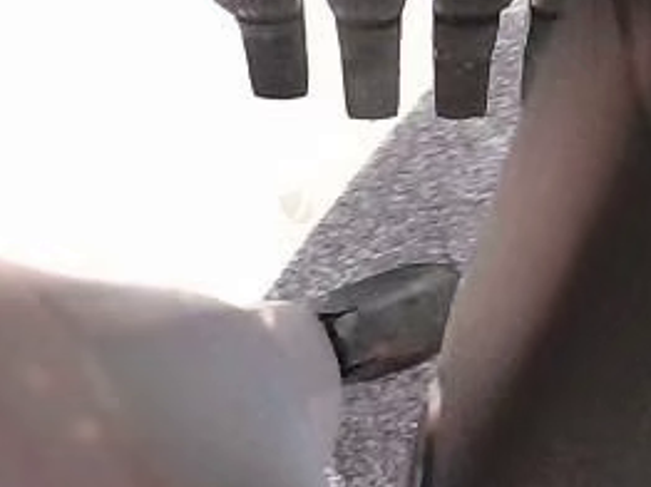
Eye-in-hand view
Measure the surface at (371, 468) to the surface at (190, 90), straight line. Answer: 0.32 m
Does the surface at (406, 267) fall at a range of less than 1 m from the camera? Write 1 for yes and 0 for no. Answer: 1
Looking at this photo, what's the depth of the surface at (190, 90)? Answer: 0.61 m
Estimate, in the real 3D scene, the distance from the surface at (145, 247) to the surface at (406, 267). Answer: 0.20 m
